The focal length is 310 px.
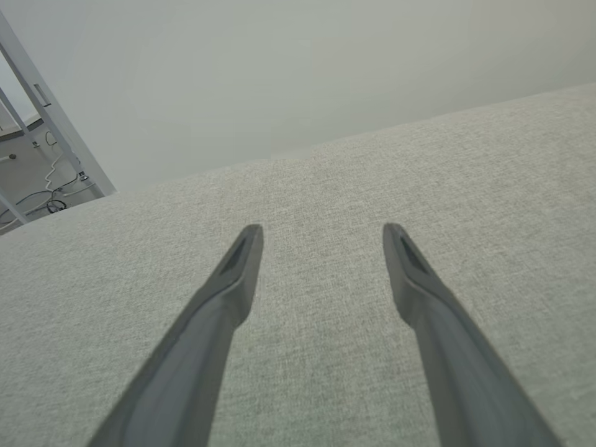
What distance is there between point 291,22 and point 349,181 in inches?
13.51

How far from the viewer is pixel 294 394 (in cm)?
12.1

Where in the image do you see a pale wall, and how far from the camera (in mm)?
(285, 74), 480 mm

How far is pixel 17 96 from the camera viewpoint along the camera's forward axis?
2.078 metres

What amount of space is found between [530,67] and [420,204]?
0.523 metres

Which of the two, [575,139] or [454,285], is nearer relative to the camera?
[454,285]

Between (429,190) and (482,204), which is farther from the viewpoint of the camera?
(429,190)

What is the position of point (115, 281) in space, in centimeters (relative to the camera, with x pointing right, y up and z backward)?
(-11.8, -3.8, -19.9)

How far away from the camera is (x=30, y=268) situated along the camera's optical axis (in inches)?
9.54

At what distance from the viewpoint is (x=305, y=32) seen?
445 millimetres

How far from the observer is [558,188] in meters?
0.170

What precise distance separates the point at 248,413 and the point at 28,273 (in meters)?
0.227

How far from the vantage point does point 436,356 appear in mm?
65

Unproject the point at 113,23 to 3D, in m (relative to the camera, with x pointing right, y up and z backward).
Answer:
(-0.266, 0.289, -0.424)

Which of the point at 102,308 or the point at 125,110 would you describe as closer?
the point at 102,308

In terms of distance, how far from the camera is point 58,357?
163 millimetres

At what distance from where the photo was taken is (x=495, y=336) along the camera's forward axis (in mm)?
118

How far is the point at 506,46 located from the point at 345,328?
0.580 m
